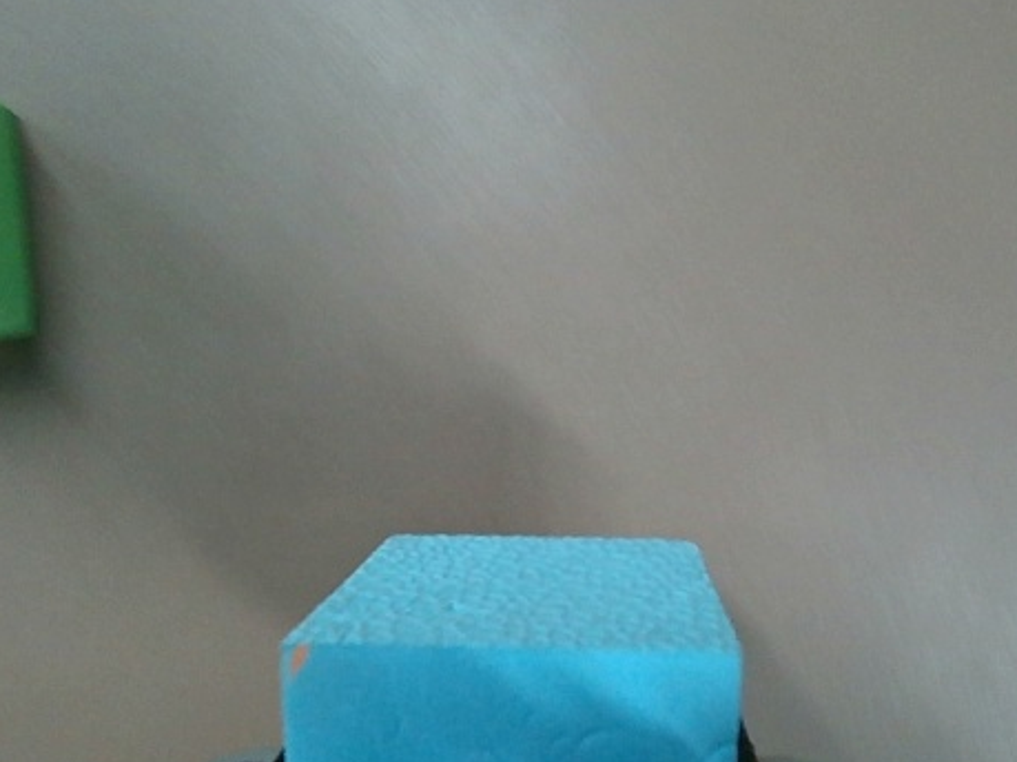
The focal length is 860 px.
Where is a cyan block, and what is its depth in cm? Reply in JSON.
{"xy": [515, 705], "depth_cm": 10.8}
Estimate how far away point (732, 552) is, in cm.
22.4
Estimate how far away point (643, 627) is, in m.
0.116
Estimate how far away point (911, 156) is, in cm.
21.8
